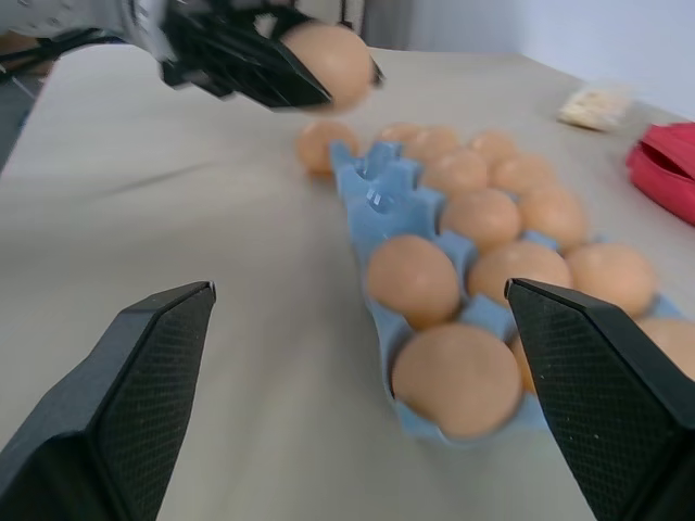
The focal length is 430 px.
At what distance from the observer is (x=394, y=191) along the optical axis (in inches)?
11.17

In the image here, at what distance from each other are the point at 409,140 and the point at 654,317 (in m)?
0.20

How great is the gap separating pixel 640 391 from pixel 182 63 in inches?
9.48

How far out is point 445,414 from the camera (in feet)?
0.50

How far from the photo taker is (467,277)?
0.21 meters

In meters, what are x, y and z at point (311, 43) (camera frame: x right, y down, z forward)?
(-0.015, -0.104, 0.208)

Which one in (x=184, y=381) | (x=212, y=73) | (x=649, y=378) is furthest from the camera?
(x=212, y=73)

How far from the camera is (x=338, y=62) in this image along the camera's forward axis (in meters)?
0.21

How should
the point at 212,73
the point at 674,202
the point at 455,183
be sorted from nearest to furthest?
the point at 212,73 → the point at 455,183 → the point at 674,202

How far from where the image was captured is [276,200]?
12.09 inches

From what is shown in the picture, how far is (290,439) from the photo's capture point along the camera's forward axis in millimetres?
162

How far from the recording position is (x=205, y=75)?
0.735 ft

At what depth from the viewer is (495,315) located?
0.19m

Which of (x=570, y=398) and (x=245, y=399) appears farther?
(x=245, y=399)

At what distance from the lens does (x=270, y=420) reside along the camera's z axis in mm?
167

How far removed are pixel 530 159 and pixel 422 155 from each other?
0.237 ft

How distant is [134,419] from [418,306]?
5.60 inches

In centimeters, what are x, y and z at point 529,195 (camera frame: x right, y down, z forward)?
(11.0, -3.8, 25.5)

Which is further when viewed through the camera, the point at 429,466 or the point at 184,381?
the point at 429,466

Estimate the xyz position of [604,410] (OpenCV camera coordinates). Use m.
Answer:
(0.042, 0.024, 0.068)

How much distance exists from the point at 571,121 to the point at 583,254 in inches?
15.15

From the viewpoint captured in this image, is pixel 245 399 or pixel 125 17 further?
pixel 125 17

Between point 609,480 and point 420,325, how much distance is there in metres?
0.12
